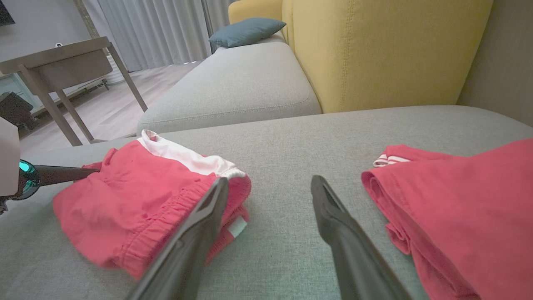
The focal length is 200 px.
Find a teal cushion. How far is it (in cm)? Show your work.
Pixel: (245, 32)
Opposite edges: (214, 43), (280, 20)
Size in the image = √((280 − 214)² + (43 − 20)²) = 70 px
Real size ≈ 51.6 cm
Distance from the camera = focal length × real size / size in the image = 200 × 51.6 / 70 = 147.4 cm
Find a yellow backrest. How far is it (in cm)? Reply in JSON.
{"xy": [385, 50], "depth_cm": 40.5}
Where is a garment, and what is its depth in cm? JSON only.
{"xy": [121, 209], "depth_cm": 17.6}
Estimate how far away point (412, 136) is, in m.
0.28
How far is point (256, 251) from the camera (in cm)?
17.3
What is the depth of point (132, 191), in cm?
20.4
